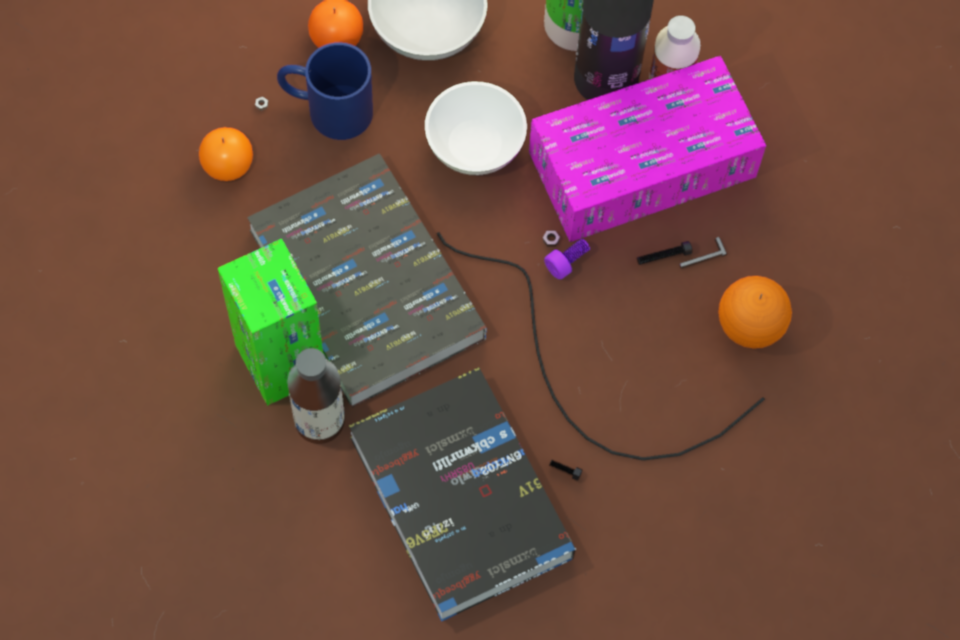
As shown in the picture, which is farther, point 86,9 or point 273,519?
point 86,9

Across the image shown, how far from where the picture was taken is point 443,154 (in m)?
2.28

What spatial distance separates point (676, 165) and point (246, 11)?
55.0 cm

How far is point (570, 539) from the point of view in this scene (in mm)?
2080

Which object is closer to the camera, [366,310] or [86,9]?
[366,310]

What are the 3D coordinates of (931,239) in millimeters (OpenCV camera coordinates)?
(509, -91, 2266)

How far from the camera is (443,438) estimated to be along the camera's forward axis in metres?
2.12

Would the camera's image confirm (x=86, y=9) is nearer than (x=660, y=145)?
No

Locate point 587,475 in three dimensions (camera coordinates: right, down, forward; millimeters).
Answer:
(115, 166, 2145)

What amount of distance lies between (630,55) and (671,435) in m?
0.42

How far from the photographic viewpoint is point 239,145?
88.07 inches

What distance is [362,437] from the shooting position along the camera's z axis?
2119 mm

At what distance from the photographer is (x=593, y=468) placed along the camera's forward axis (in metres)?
2.15

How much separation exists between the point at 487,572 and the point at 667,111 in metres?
0.56

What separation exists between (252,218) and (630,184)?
0.42 metres

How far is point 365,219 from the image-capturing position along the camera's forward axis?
87.54 inches

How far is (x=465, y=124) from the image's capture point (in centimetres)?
230.6
